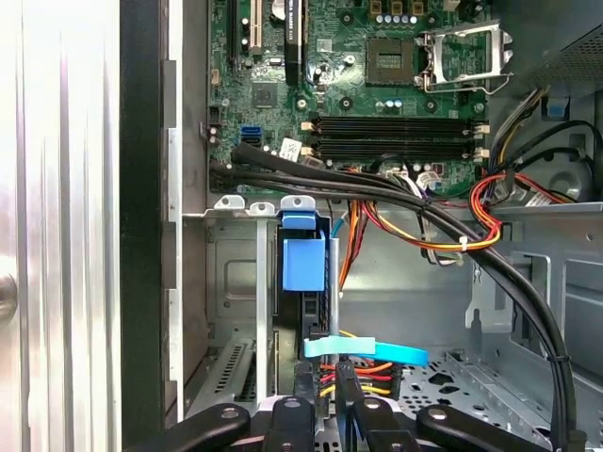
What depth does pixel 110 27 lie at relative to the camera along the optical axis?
13.27 inches

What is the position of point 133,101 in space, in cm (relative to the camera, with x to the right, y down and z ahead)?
(-7.7, -5.9, 16.8)

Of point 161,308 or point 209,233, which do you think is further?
point 209,233

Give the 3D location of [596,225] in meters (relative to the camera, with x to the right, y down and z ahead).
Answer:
(0.167, -0.003, 0.208)

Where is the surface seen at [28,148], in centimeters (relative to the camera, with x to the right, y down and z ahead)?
(-25.1, -7.5, 33.9)

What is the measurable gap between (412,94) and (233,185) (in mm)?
176

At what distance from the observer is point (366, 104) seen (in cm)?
32.7

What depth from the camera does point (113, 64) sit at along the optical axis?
338 mm

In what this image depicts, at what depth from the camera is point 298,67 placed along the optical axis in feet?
0.869

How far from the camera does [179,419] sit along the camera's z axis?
17.8cm

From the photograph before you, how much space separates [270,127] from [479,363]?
0.281 m

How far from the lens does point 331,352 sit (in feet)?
0.591

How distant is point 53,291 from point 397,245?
32.4cm

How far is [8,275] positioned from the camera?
0.341m

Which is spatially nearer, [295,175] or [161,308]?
[161,308]

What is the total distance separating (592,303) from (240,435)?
10.45 inches

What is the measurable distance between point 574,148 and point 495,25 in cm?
13.4

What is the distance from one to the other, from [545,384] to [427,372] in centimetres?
8.8

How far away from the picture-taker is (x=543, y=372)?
257mm

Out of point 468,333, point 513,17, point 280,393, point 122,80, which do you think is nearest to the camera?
point 122,80

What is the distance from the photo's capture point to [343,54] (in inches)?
12.83

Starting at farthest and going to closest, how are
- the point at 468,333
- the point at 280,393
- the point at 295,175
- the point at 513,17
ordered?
the point at 468,333 > the point at 513,17 > the point at 295,175 > the point at 280,393

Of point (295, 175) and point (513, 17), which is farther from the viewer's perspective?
point (513, 17)
